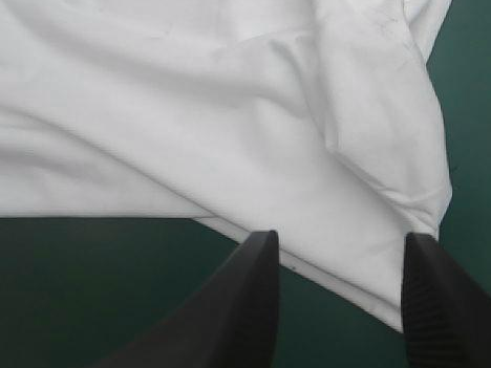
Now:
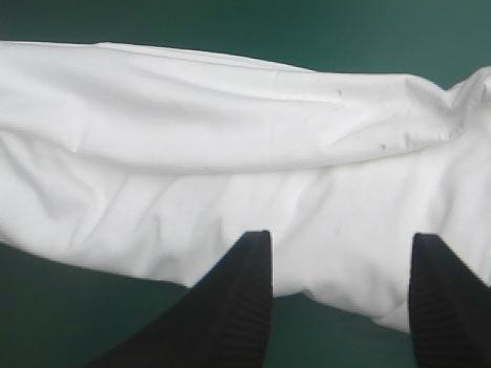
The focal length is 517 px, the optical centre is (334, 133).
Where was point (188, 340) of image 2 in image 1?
on the gripper
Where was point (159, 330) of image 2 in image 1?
on the gripper
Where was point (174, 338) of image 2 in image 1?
on the gripper
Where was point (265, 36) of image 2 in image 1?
out of view
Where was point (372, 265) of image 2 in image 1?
out of view
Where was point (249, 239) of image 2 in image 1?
on the gripper
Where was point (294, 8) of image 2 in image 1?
out of view
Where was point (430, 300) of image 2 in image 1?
on the gripper
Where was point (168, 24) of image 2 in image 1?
out of view
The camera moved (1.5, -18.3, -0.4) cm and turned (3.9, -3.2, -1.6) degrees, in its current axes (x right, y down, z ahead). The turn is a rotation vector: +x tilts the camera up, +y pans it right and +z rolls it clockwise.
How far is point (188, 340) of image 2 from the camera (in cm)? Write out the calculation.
In image 1: it moves with the camera, so can't triangulate
Estimated depth ~ 7.5 cm
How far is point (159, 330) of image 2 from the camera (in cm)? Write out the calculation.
In image 1: it moves with the camera, so can't triangulate
Estimated depth ~ 7.8 cm
